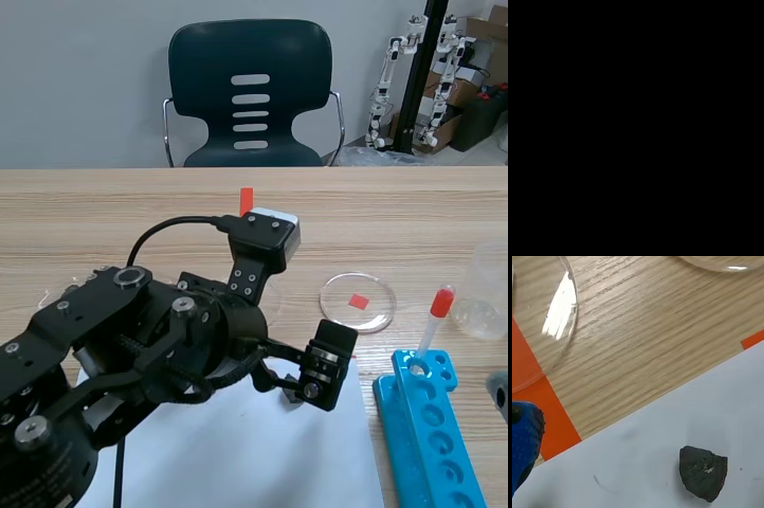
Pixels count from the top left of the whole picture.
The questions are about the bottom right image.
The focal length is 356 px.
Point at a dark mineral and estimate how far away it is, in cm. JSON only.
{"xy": [703, 472], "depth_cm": 16.0}
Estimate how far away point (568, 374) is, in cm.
17.3
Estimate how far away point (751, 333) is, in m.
0.187
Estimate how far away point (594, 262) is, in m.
0.179
